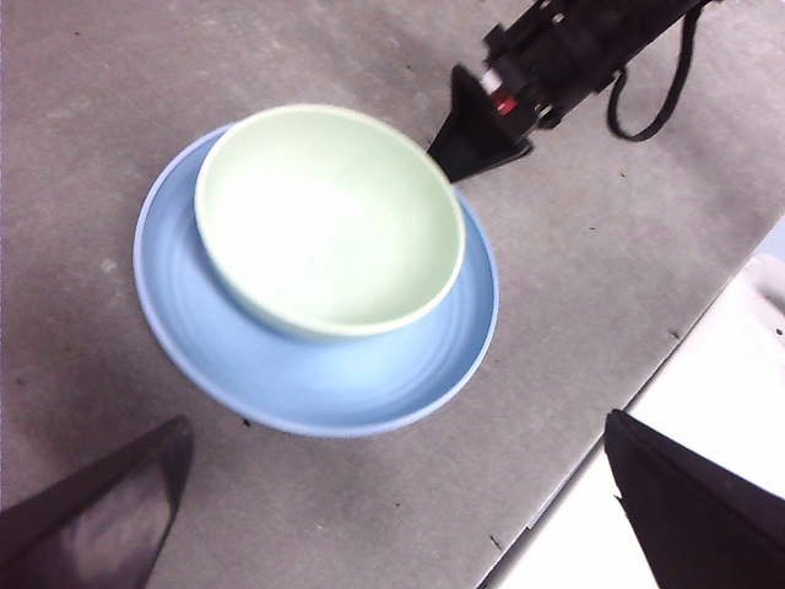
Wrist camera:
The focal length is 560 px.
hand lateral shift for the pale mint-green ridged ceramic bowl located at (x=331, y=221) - Left 4 cm.
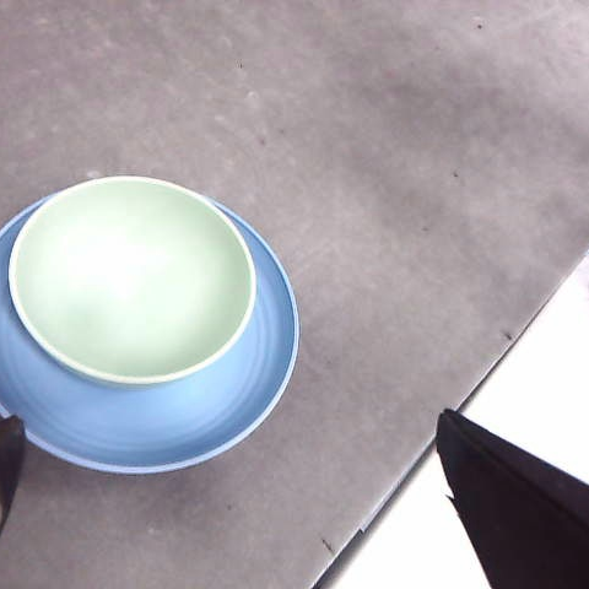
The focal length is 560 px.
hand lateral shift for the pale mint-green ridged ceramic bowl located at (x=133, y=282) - Left 7 cm.
